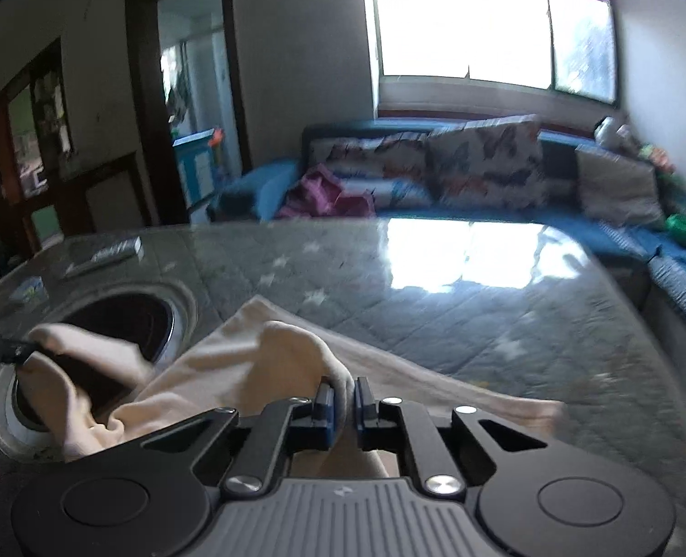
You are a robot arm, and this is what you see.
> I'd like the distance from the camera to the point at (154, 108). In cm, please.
Maybe 192.4 cm.
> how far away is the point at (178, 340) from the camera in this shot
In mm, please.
Roughly 295 mm.
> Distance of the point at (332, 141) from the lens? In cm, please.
165.4 cm.
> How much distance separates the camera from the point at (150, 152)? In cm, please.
Around 203.0 cm.
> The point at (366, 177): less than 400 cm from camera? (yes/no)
yes
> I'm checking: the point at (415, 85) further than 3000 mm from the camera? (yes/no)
no
